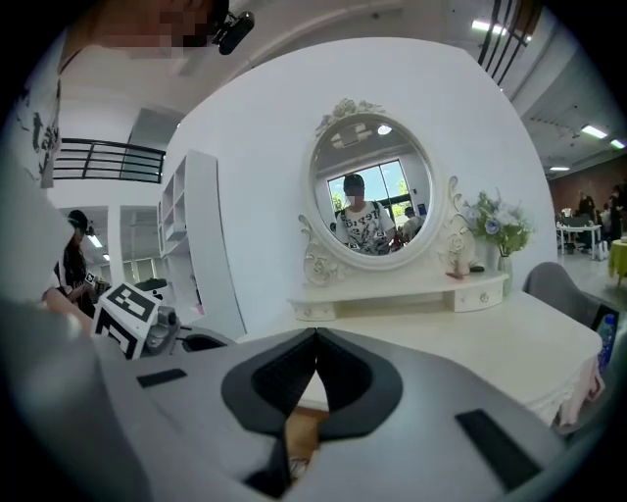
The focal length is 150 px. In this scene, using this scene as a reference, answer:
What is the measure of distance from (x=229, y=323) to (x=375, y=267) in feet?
3.093

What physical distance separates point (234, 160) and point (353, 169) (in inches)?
30.40

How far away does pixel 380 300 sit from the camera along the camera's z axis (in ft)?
1.643

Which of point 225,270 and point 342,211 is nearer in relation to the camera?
point 342,211

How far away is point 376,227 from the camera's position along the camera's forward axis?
0.516 metres

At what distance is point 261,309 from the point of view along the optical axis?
81.8 cm

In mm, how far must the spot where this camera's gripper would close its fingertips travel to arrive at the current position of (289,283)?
608

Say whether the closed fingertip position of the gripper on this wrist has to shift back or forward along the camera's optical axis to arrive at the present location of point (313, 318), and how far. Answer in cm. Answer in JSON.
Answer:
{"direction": "forward", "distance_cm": 39.8}

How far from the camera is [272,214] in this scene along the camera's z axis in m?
0.697

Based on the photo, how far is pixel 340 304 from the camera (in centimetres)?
51.4

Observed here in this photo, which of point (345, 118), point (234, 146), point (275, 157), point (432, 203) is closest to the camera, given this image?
point (432, 203)

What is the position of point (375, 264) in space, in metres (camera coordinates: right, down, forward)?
(0.218, 0.042, 0.502)

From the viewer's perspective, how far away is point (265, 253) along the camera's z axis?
0.748 metres

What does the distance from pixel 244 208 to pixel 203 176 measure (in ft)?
1.460

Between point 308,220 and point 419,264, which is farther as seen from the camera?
point 308,220

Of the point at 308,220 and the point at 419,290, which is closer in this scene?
the point at 419,290

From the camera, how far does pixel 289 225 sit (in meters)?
0.658

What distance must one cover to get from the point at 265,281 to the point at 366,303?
1.710ft

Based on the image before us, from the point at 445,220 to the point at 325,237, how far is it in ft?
1.386

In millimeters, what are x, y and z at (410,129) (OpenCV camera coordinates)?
(342, -434, 379)

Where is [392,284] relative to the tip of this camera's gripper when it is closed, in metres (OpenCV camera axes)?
(0.273, 0.058, 0.358)

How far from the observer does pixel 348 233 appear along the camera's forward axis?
0.557 metres

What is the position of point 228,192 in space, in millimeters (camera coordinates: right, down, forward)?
(-558, -390, 851)

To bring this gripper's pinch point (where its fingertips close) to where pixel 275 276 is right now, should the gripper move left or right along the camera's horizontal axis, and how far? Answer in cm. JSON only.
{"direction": "left", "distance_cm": 18.8}

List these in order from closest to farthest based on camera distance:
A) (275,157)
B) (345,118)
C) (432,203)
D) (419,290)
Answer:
(419,290) → (432,203) → (345,118) → (275,157)

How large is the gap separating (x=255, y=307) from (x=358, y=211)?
0.785 meters

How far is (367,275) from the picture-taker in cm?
51.7
